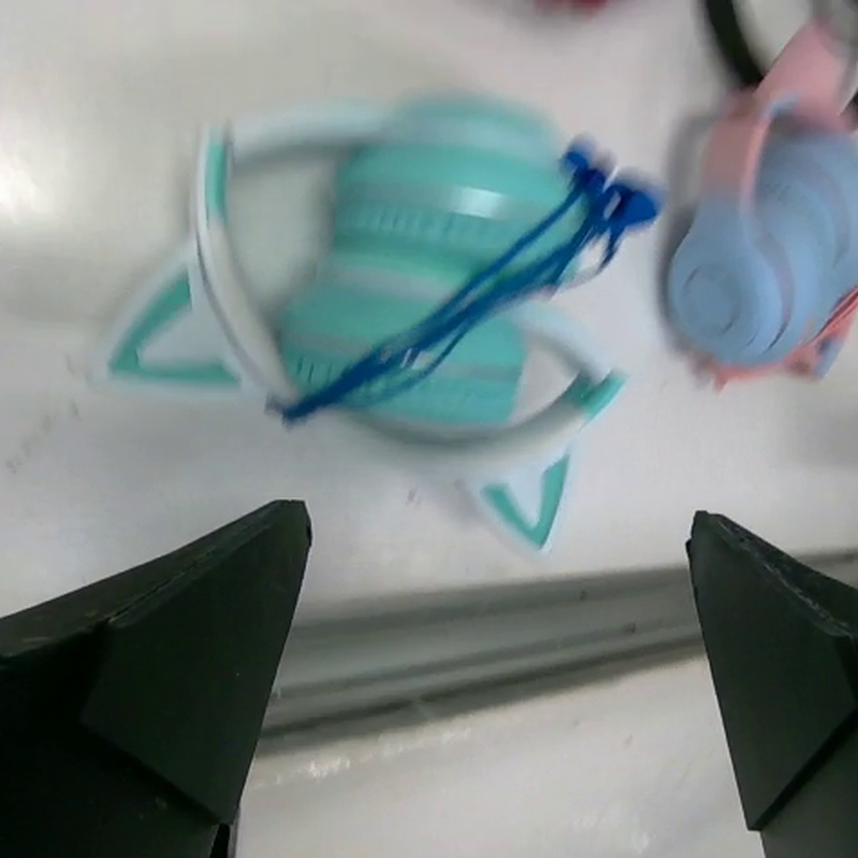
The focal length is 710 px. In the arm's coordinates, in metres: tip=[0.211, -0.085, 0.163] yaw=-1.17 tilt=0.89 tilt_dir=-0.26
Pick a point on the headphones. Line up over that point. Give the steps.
Headphones: pixel (448, 181)
Where the gripper would land: (267, 413)
Offset right in the image ≈ 0.039 m
Offset up in the image ≈ 0.078 m
Image right, in the arm's axes = (cos(yaw), sin(yaw)) = (cos(-1.17), sin(-1.17)) = (0.390, -0.921)
Image up, in the arm's axes = (-sin(yaw), cos(yaw)) = (0.921, 0.390)
Move = offset right × image right + offset up × image up = 0.039 × (0.390, -0.921) + 0.078 × (0.921, 0.390) = (0.087, -0.005) m
New position = tip + move = (0.211, -0.085) + (0.087, -0.005) = (0.298, -0.090) m
Distance to move = √(0.087² + (-0.005)²) = 0.087 m
Lined up before the move (within 0.02 m)? 0.087 ≥ 0.02, so no
